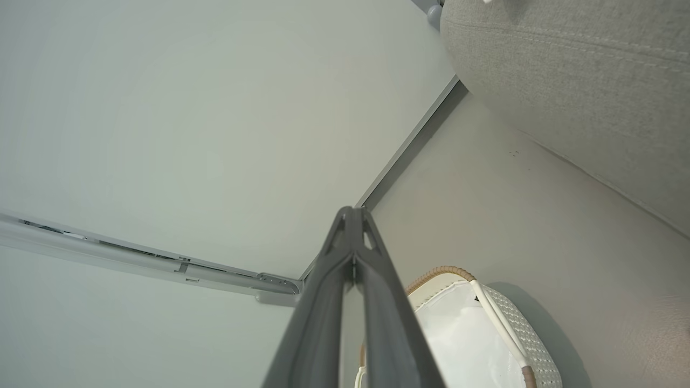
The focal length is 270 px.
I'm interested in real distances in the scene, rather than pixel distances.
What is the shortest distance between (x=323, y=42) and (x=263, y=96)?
19.3 cm

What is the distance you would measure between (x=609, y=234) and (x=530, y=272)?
0.13 metres

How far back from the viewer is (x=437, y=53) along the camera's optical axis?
2.152 ft

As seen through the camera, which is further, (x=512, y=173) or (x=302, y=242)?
(x=302, y=242)

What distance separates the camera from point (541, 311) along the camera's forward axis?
43.8 centimetres

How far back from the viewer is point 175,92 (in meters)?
0.61

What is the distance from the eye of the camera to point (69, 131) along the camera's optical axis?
599 millimetres

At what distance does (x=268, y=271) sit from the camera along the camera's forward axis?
1079 mm

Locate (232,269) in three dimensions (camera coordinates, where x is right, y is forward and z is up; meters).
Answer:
(-0.452, 1.032, -0.217)

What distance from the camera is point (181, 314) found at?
75.1 cm

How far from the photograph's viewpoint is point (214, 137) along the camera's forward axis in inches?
27.68

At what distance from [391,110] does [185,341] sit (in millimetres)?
848

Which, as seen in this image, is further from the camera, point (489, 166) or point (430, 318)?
point (489, 166)

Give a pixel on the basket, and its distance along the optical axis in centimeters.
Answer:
(447, 271), 43.3 centimeters

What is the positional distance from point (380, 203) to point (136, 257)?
813 mm

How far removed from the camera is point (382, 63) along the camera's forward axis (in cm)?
65.3

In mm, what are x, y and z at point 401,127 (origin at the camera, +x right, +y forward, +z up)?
(157, 768, 251)

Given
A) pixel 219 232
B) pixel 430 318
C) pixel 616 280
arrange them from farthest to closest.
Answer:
pixel 219 232 > pixel 430 318 > pixel 616 280
